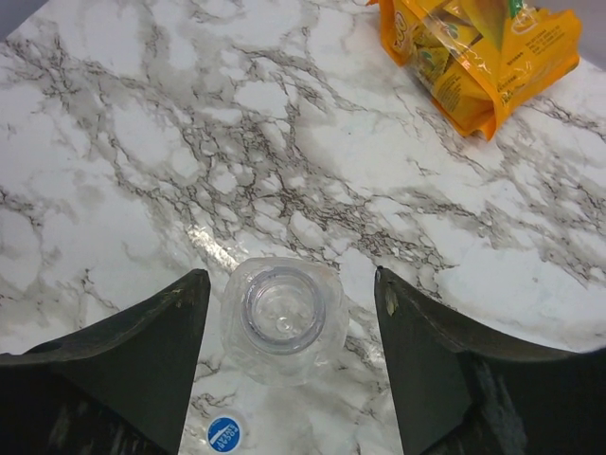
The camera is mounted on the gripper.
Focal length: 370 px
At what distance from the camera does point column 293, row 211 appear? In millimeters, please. 347 mm
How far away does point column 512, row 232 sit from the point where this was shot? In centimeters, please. 35 cm
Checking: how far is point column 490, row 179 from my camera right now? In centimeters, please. 36 cm
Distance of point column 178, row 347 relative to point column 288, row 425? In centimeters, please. 23 cm
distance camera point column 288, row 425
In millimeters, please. 300 mm
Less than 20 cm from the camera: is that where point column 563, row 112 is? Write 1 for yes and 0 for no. 0
